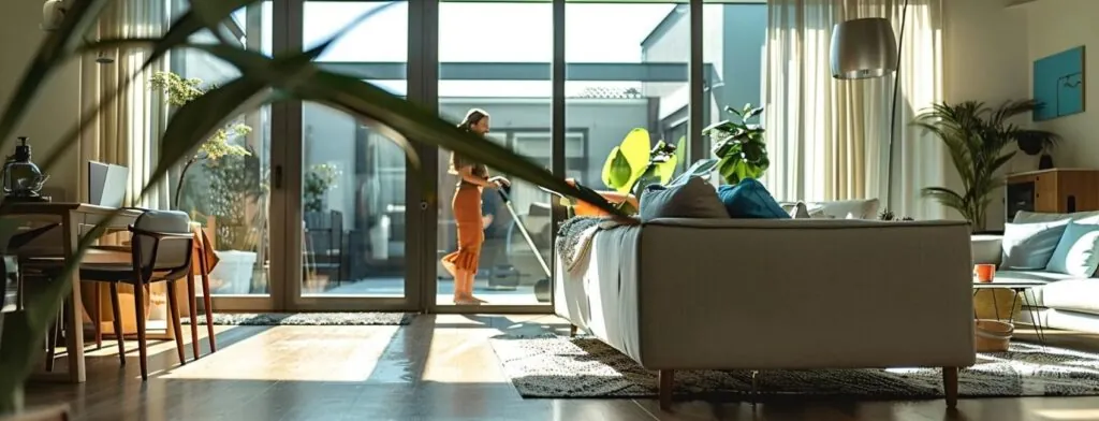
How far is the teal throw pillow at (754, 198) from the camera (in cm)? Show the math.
Edge pixels: (718, 188), (790, 218)
Actual size ≈ 24.8 cm
Size in the image = sqrt((790 - 718)^2 + (218 - 188)^2) = 78 px
Focal length ≈ 970 px
Depth = focal length * actual size / size in the image = 970 * 24.8 / 78 = 308.4 cm
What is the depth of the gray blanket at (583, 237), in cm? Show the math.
Edge pixels: (567, 271), (618, 223)
Actual size ≈ 30.2 cm
Size in the image = sqrt((618 - 567)^2 + (271 - 223)^2) = 70 px
Depth = focal length * actual size / size in the image = 970 * 30.2 / 70 = 418.5 cm
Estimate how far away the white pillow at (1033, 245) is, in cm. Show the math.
Edge pixels: (999, 268), (1068, 221)
Actual size ≈ 48.9 cm
Size in the image = sqrt((1068 - 999)^2 + (268 - 221)^2) = 83 px
Depth = focal length * actual size / size in the image = 970 * 48.9 / 83 = 571.5 cm
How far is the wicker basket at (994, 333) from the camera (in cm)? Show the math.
Edge pixels: (974, 332), (1013, 332)
Actual size ≈ 16.9 cm
Size in the image = 1013 - 974 = 39 px
Depth = focal length * actual size / size in the image = 970 * 16.9 / 39 = 420.3 cm
